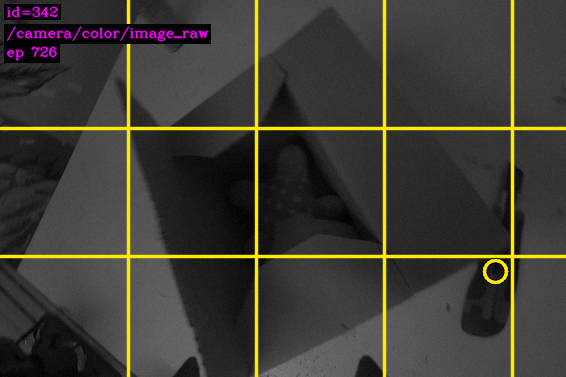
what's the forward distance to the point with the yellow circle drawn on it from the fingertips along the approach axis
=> 6.5 inches
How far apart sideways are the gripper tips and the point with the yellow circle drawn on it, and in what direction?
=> 9.6 inches right
